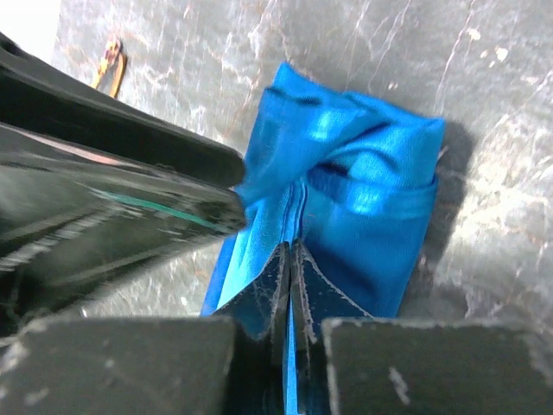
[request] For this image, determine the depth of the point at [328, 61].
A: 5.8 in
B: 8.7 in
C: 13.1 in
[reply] A
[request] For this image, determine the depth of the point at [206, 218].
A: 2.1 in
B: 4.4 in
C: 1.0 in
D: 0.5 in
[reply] B
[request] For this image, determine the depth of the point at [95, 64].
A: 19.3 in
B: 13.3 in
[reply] B
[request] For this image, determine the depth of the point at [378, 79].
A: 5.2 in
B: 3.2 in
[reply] A
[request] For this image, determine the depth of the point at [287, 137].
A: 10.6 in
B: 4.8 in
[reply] B
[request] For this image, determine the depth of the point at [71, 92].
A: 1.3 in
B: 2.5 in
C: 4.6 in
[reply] C
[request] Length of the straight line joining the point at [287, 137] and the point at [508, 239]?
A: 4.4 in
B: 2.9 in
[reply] B
